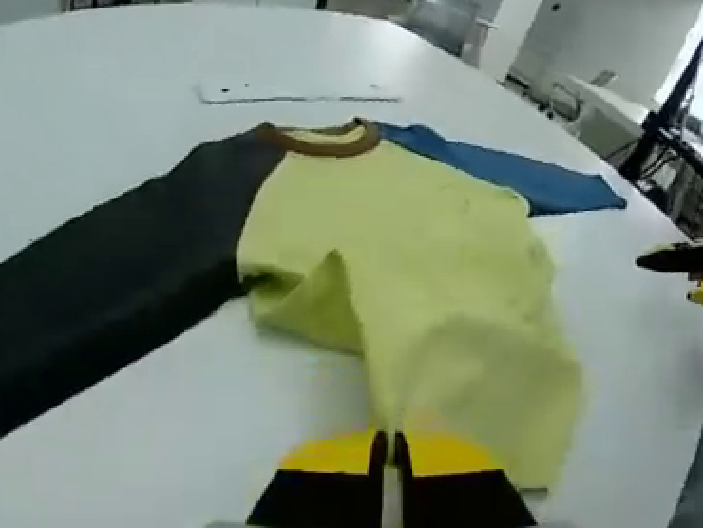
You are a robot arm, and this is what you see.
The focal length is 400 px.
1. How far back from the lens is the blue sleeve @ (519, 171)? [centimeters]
About 48.7 cm.
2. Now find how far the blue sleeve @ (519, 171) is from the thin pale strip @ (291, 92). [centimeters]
The distance is about 31.5 cm.
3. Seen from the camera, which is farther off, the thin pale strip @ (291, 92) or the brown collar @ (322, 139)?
the thin pale strip
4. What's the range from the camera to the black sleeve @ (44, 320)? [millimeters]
About 177 mm from the camera.
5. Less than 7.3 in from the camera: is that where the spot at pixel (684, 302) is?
no
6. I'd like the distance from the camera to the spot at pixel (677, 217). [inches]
That's 60.6 in.
